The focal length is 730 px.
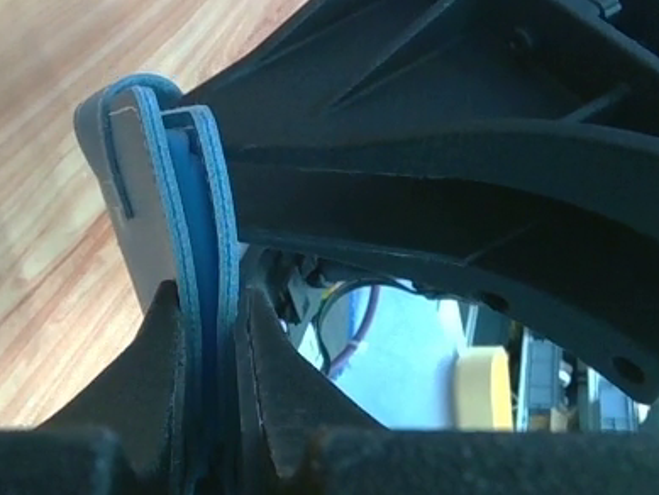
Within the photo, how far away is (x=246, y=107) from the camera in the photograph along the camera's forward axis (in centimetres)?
15.7

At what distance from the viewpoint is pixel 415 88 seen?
0.156 m

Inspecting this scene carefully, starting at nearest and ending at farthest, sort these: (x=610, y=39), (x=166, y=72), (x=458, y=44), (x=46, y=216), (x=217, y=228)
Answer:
1. (x=217, y=228)
2. (x=610, y=39)
3. (x=458, y=44)
4. (x=46, y=216)
5. (x=166, y=72)

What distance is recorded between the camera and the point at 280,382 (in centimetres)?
9.2

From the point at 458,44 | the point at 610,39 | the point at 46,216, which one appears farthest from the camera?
the point at 46,216

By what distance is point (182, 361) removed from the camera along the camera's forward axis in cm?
9.9

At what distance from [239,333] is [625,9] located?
0.103 meters

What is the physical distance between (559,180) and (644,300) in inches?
1.77

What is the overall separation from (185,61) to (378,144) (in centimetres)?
21.2

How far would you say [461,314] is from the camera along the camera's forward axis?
2.941 ft

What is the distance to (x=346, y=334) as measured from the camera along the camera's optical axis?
517mm

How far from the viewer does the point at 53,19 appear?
24.7 centimetres

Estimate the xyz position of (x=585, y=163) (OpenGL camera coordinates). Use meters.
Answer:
(0.044, 0.015, -0.135)

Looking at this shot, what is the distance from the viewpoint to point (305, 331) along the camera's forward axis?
434mm

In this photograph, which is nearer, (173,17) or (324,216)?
(324,216)

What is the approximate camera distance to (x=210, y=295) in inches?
4.79

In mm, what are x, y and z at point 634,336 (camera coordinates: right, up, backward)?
(63, -18, -165)

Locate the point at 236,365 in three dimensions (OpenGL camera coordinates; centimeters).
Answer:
(-1.3, -1.6, -9.9)

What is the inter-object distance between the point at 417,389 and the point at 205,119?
59.9 centimetres

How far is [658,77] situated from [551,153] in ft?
0.074

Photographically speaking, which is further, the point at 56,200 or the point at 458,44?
the point at 56,200

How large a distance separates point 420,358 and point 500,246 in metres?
0.542
